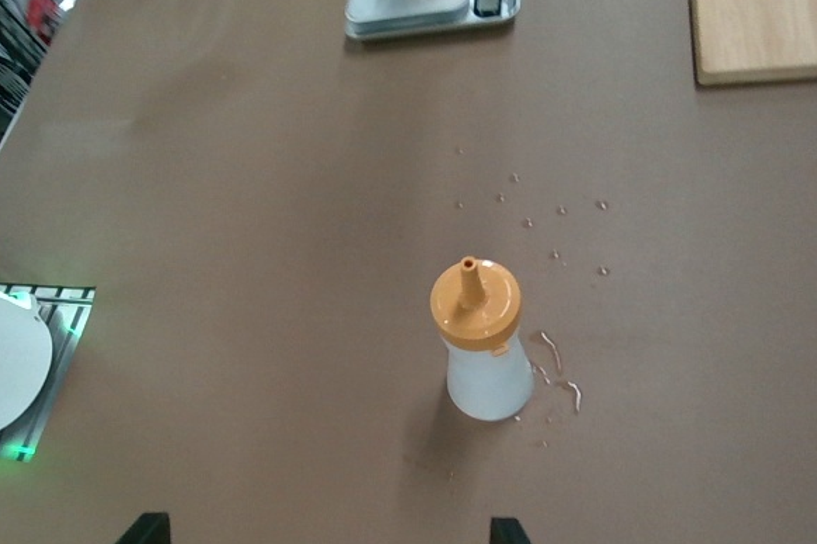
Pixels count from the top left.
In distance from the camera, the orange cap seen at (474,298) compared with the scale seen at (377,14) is closer.
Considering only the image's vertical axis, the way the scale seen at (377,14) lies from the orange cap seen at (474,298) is up.
